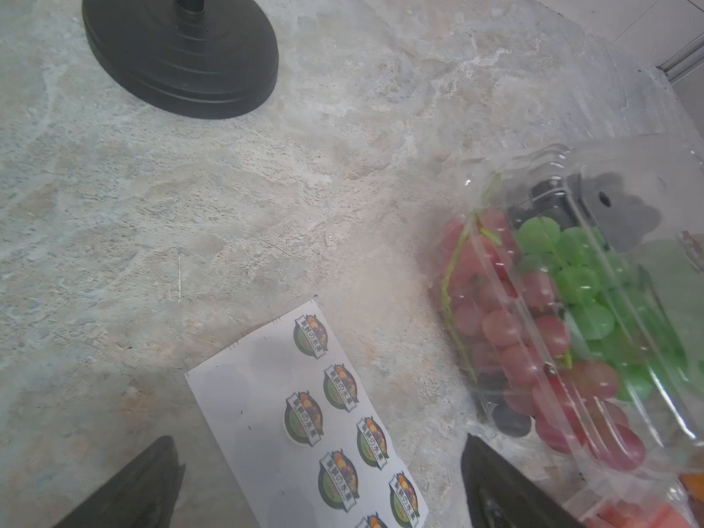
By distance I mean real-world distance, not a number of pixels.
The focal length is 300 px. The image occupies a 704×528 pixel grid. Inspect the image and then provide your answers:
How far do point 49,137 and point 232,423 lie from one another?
158 mm

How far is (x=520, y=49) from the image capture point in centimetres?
39.4

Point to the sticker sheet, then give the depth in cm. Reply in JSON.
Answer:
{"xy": [258, 365], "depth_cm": 13.4}

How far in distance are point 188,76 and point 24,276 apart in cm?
12.6

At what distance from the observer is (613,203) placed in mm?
204

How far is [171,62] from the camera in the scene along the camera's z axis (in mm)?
163

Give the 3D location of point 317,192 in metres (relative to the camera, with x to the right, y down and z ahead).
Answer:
(-0.023, -0.042, 0.189)

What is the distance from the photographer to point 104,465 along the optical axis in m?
0.10

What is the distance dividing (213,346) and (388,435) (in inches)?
3.83

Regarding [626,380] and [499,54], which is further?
[499,54]

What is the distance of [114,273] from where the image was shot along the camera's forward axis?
4.88 inches

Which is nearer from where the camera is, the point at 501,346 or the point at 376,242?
the point at 501,346

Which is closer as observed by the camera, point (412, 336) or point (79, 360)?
point (79, 360)

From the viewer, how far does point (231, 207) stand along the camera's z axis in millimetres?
160

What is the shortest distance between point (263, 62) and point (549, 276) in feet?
0.69

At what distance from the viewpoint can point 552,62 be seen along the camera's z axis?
1.379 ft

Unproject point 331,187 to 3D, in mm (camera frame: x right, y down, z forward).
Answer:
(-15, -46, 194)

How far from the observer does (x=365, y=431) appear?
0.15 metres
